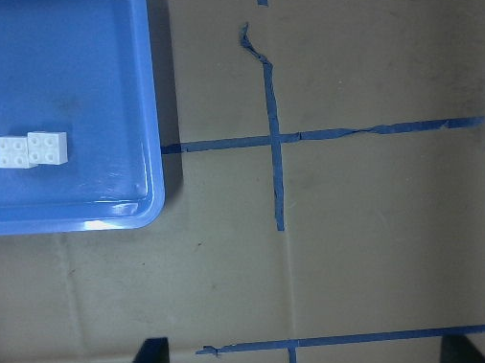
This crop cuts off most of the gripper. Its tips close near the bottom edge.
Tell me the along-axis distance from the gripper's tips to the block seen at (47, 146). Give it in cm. 30.0 cm
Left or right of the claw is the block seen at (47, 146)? Left
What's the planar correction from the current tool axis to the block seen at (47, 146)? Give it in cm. Left: 23.9 cm, then up: 7.1 cm
